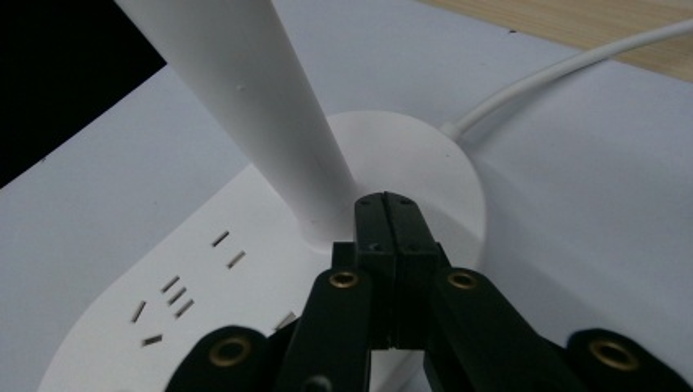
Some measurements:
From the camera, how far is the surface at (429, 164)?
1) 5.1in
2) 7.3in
1
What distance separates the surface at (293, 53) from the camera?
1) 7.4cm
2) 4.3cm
1
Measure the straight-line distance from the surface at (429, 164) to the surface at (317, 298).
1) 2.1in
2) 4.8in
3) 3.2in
3
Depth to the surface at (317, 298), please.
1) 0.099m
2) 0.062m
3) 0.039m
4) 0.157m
2
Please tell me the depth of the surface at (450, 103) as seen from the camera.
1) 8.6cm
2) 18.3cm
2
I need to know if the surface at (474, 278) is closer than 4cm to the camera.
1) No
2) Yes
1
